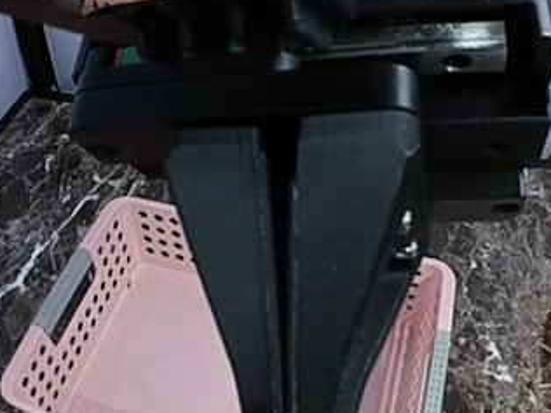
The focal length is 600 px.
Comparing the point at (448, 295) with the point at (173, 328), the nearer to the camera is the point at (448, 295).
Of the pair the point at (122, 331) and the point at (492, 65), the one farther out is the point at (122, 331).
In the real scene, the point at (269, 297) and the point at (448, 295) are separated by 363 mm, point to point.
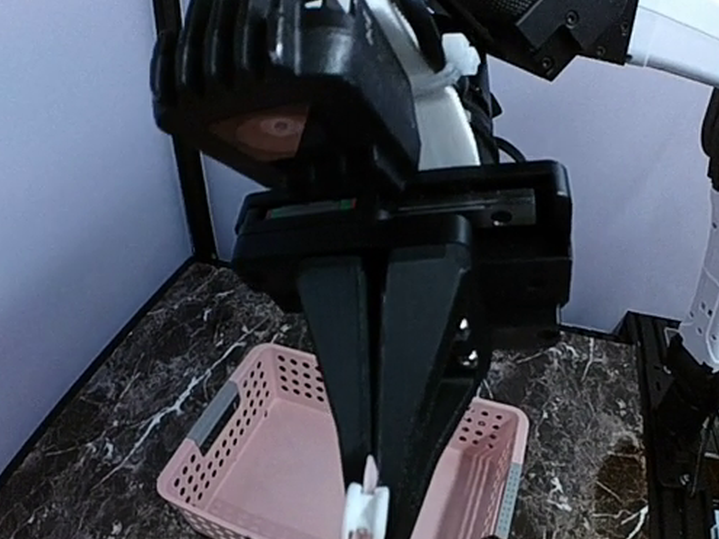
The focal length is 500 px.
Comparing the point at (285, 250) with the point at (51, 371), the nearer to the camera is the point at (285, 250).
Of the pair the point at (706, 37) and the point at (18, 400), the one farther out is the point at (18, 400).
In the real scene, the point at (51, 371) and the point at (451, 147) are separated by 626 mm, point to point.
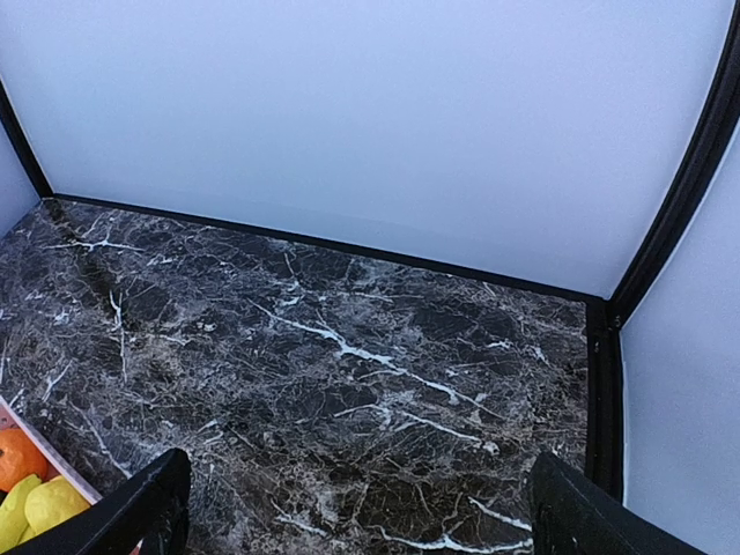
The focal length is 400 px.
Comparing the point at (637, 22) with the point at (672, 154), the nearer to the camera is the point at (637, 22).
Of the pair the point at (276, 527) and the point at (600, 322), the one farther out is the point at (600, 322).
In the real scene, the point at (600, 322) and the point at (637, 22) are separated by 358 mm, point to point.
